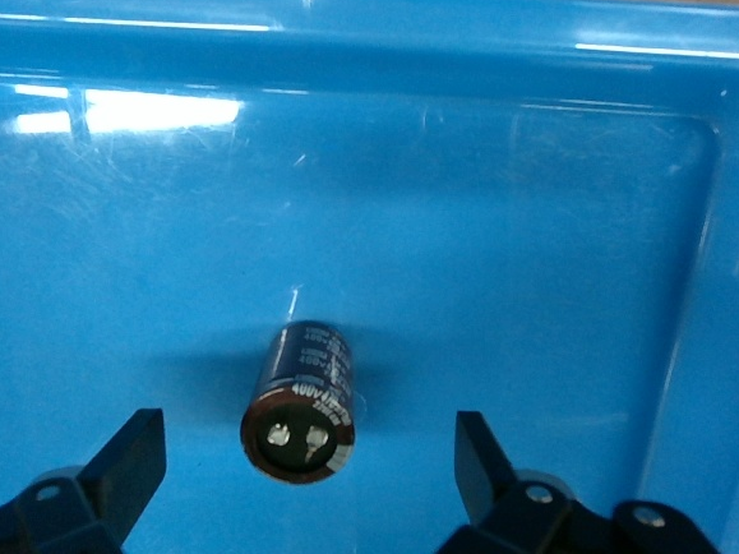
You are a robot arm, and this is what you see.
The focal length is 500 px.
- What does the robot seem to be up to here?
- Picking up a capacitor
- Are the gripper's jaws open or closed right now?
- The gripper's jaws are open, with a wide gap between them.
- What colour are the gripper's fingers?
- Black
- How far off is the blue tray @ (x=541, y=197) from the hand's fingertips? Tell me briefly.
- It's 4.4 inches.
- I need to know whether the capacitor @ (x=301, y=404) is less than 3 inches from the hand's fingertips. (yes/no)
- Yes
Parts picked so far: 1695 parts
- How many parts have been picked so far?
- 1695 parts
